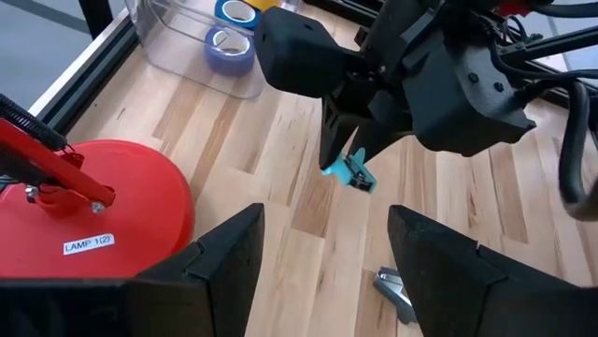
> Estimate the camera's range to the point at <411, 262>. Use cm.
8.9
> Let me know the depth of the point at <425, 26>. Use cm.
15.9
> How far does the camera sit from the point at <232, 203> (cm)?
30.6
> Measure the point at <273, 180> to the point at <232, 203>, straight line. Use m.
0.052
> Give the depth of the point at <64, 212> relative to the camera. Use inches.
9.1
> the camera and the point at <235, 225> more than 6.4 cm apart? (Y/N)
Y.
